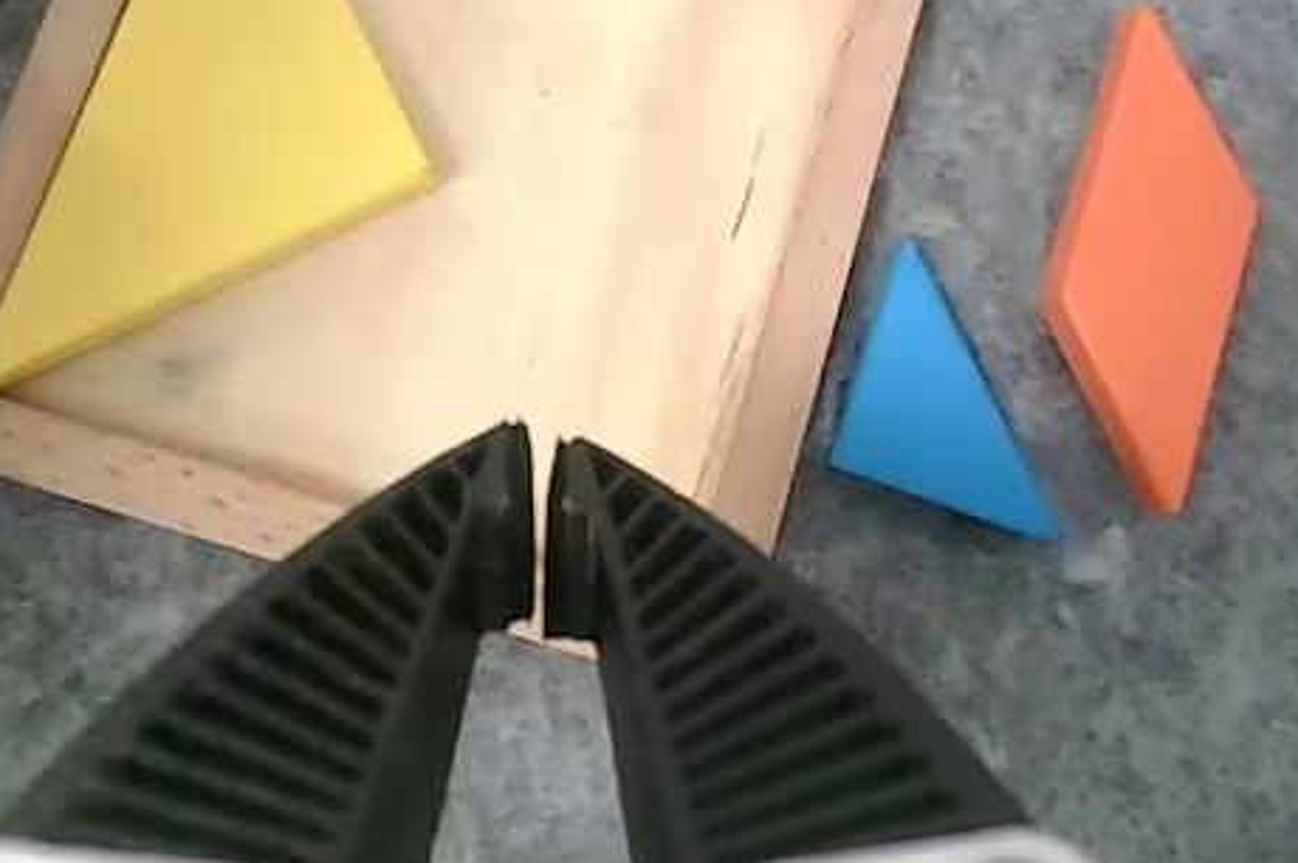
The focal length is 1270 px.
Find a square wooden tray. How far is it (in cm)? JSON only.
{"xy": [641, 15], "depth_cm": 19.4}
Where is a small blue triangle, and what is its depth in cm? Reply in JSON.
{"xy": [924, 430], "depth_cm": 17.8}
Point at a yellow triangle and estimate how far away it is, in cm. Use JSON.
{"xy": [241, 128], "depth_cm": 17.9}
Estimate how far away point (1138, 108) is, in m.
0.186
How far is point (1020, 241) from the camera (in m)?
0.190
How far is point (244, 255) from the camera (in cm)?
17.6
